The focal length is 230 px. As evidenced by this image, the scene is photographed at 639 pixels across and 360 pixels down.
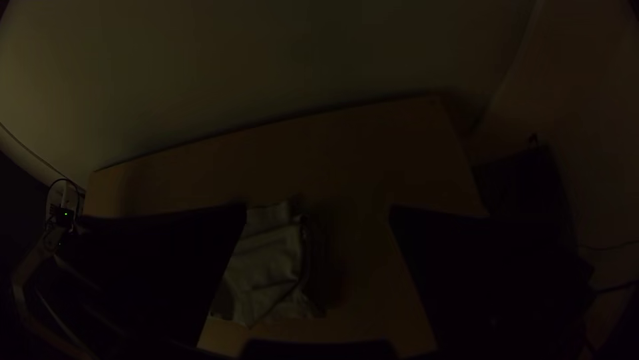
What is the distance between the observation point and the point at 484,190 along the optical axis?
104.8 cm

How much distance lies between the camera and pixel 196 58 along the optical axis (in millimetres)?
336

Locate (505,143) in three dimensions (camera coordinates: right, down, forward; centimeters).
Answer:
(88.9, -4.4, 81.8)

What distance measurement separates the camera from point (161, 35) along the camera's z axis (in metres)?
0.276

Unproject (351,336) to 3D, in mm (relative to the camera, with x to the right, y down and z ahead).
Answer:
(53, 289, 271)

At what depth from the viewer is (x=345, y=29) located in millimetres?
337

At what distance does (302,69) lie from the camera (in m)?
0.402

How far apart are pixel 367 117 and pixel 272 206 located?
9.84 inches

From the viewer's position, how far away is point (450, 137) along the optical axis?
1.300 feet

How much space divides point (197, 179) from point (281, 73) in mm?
289

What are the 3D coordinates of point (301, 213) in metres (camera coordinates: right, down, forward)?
(-0.029, 0.104, 0.383)

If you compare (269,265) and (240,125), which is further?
(240,125)

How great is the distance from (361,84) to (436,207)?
0.282 meters

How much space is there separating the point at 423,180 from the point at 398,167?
0.052 metres

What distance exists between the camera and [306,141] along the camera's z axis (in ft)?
1.465

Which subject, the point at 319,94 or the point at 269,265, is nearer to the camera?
the point at 269,265

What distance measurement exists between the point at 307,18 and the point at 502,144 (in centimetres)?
103.8

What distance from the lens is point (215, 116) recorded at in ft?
1.564

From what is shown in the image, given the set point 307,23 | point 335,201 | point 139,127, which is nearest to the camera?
point 307,23

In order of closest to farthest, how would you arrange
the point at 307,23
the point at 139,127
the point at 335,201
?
the point at 307,23, the point at 335,201, the point at 139,127

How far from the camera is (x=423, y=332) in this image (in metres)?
0.250

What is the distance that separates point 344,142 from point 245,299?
1.115ft

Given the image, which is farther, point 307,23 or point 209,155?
point 209,155
